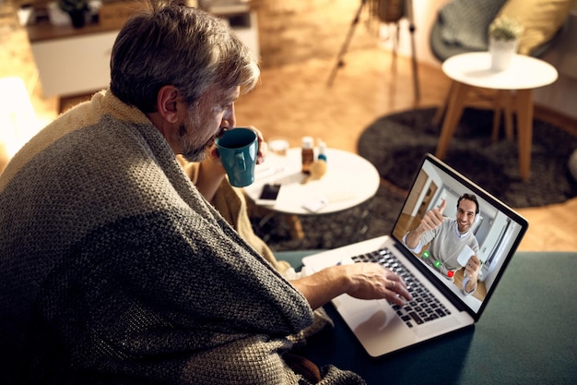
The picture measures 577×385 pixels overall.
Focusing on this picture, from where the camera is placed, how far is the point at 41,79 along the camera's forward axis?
3.48 metres

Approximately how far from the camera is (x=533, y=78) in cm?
241

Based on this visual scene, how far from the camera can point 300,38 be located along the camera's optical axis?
4.52 meters

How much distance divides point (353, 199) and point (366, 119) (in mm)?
1776

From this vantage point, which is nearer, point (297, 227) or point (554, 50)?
point (297, 227)

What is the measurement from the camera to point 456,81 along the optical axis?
2607 millimetres

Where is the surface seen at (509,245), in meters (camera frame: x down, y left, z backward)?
(0.10, -0.44, -0.96)

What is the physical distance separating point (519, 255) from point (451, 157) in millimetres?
1557

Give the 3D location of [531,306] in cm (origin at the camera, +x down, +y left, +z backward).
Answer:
(28, -59, -118)

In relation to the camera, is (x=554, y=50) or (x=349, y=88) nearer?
(x=554, y=50)

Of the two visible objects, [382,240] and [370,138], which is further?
[370,138]

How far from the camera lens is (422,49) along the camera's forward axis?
4438mm

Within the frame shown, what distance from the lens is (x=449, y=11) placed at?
132 inches

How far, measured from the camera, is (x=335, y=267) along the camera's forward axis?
41.0 inches

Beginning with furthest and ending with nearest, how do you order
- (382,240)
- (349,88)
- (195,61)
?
(349,88) → (382,240) → (195,61)

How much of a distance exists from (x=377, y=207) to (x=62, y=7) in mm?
2748

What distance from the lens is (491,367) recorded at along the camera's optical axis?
40.6 inches

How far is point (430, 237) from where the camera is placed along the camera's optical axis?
1157mm

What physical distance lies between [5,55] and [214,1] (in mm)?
2015

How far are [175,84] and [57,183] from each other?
25 cm

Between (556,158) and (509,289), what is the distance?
1.88m

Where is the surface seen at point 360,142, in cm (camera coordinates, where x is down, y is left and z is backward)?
(-32, -46, -307)

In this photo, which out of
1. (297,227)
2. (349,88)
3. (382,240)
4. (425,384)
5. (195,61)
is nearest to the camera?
(195,61)
